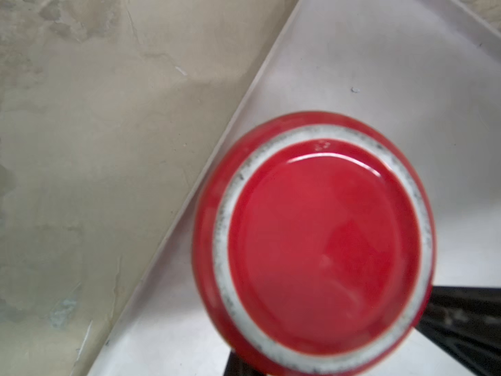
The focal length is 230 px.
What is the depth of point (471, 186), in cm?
17.5
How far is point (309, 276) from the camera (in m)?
0.073
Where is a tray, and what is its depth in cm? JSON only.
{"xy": [406, 65], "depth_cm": 17.5}
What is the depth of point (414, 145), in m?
0.171
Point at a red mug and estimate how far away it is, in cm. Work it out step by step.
Position in the image: (314, 245)
Edges: (194, 233), (434, 261)
Apparent size = sqrt((434 - 194)^2 + (261 - 233)^2) = 242 px
True size: about 7.5 cm
Depth = focal length * true size / apparent size = 230 * 7.5 / 242 = 7.1 cm
